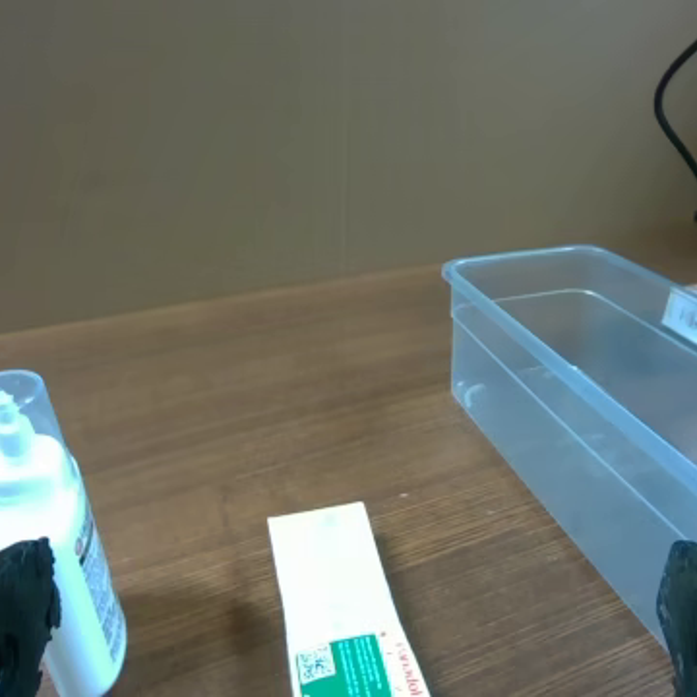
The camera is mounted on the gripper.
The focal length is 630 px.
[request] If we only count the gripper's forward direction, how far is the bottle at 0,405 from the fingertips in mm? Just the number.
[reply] 108
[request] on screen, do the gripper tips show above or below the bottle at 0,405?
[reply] Below.
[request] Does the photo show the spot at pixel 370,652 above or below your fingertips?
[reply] Below.
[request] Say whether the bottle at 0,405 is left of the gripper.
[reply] Yes.
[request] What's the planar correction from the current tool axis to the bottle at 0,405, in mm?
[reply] left 120 and down 36
